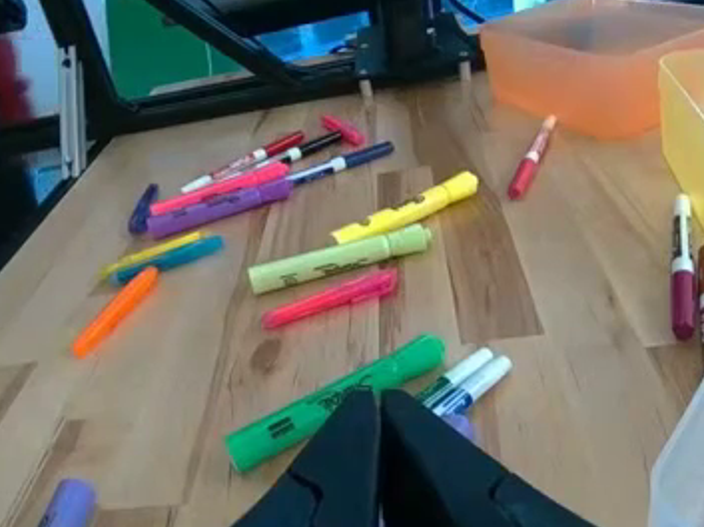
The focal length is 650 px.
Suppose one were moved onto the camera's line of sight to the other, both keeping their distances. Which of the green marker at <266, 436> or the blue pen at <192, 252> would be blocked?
The blue pen
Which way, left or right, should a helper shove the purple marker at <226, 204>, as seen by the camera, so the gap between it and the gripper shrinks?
Right
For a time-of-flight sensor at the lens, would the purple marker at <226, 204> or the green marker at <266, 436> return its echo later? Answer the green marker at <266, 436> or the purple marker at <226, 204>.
The purple marker
